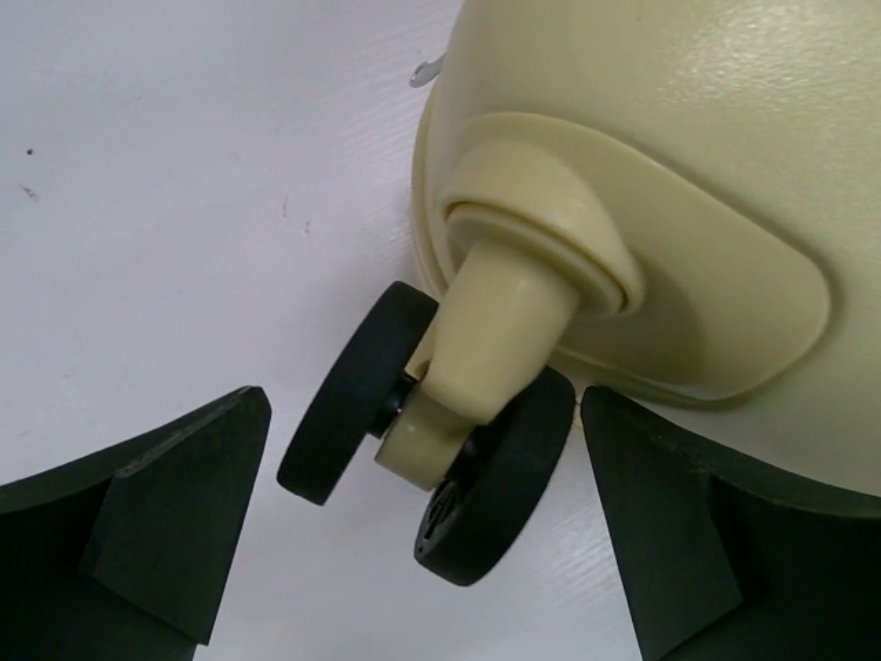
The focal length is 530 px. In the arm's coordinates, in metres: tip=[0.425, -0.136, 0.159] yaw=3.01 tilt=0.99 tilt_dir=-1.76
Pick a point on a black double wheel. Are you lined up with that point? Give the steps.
Black double wheel: pixel (474, 474)
Where the gripper would land if lowered straight down: (415, 396)
Error right in the image ≈ 0.011 m
Error up in the image ≈ -0.018 m
Image right, in the arm's axes = (cos(yaw), sin(yaw)) = (cos(3.01), sin(3.01)) = (-0.991, 0.131)
Image up, in the arm's axes = (-sin(yaw), cos(yaw)) = (-0.131, -0.991)
Move = error right × image right + error up × image up = 0.011 × (-0.991, 0.131) + (-0.018) × (-0.131, -0.991) = (-0.009, 0.019) m
Target = tip + move = (0.425, -0.136) + (-0.009, 0.019) = (0.416, -0.117) m
Length of the move = √((-0.009)² + 0.019²) = 0.021 m
Lined up (within 0.02 m)? 0.021 ≥ 0.02, so no
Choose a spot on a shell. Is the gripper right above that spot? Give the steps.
Shell: pixel (690, 165)
Where the gripper would land if lowered straight down: (415, 396)
Error right in the image ≈ 0.044 m
Error up in the image ≈ 0.039 m
Image right, in the arm's axes = (cos(yaw), sin(yaw)) = (cos(3.01), sin(3.01)) = (-0.991, 0.131)
Image up, in the arm's axes = (-sin(yaw), cos(yaw)) = (-0.131, -0.991)
Move = error right × image right + error up × image up = 0.044 × (-0.991, 0.131) + 0.039 × (-0.131, -0.991) = (-0.049, -0.033) m
Target = tip + move = (0.425, -0.136) + (-0.049, -0.033) = (0.376, -0.169) m
Length of the move = √((-0.049)² + (-0.033)²) = 0.059 m
Lined up (within 0.02 m)? 0.059 ≥ 0.02, so no
